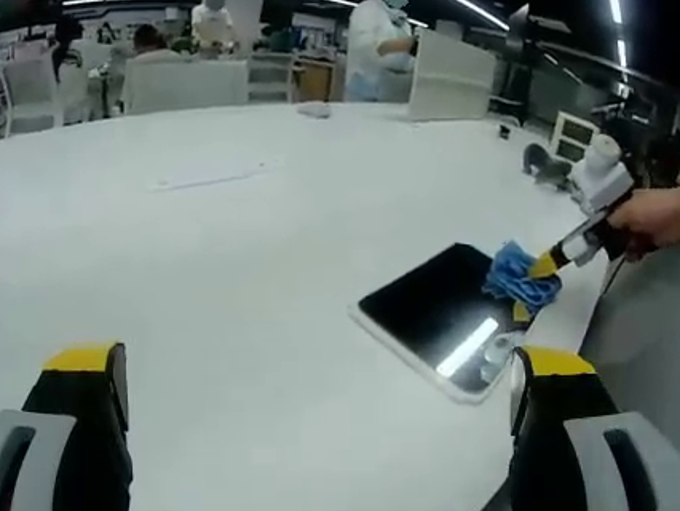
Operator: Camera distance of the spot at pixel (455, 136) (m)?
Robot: About 1.19 m.
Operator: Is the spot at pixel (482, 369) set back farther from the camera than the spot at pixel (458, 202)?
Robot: No.
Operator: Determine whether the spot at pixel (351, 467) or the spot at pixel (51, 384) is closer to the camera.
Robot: The spot at pixel (51, 384).
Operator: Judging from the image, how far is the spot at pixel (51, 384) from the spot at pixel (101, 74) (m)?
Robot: About 2.89 m.
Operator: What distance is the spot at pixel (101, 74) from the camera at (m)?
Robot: About 1.86 m.
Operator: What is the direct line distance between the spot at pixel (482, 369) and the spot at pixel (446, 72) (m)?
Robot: About 1.33 m.
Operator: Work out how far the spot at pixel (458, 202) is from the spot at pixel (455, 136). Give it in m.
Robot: About 0.68 m.
